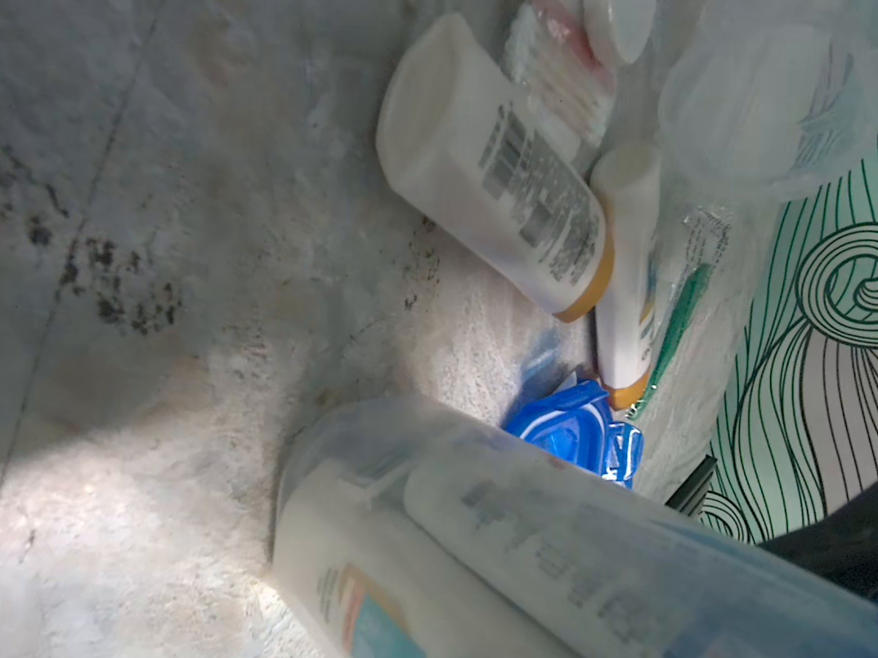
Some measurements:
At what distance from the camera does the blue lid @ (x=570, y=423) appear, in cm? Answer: The blue lid @ (x=570, y=423) sits about 25.4 cm away.
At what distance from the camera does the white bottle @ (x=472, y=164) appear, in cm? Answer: The white bottle @ (x=472, y=164) sits about 13.3 cm away.
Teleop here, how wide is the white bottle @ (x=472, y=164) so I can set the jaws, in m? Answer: roughly 0.036 m
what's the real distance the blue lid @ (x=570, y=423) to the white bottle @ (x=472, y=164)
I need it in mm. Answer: Close to 150 mm.
